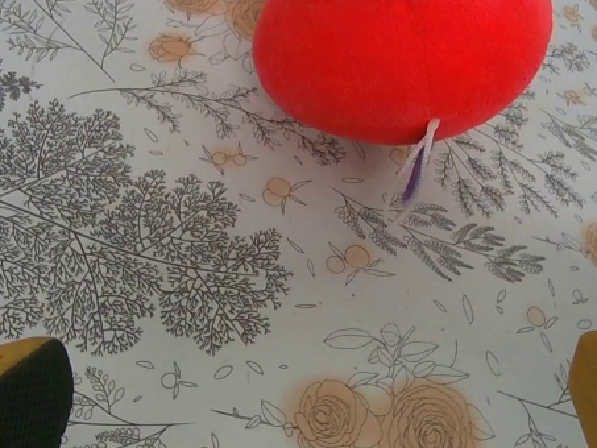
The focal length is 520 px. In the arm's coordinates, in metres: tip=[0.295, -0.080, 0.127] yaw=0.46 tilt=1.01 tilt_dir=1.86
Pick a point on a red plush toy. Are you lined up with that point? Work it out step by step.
Red plush toy: pixel (399, 16)
Spot straight below the gripper: (236, 420)
Error right in the image: about 0.038 m
Error up in the image: about 0.124 m
Image right, in the arm's axes = (cos(yaw), sin(yaw)) = (cos(0.46), sin(0.46)) = (0.896, 0.444)
Image up, in the arm's axes = (-sin(yaw), cos(yaw)) = (-0.444, 0.896)
Move = error right * image right + error up * image up = 0.038 * (0.896, 0.444) + 0.124 * (-0.444, 0.896) = (-0.021, 0.128) m
Goal = tip + move = (0.295, -0.080) + (-0.021, 0.128) = (0.274, 0.048) m
Distance to move = sqrt((-0.021)^2 + 0.128^2) = 0.130 m
Lined up (within 0.02 m)? 0.130 >= 0.02, so no
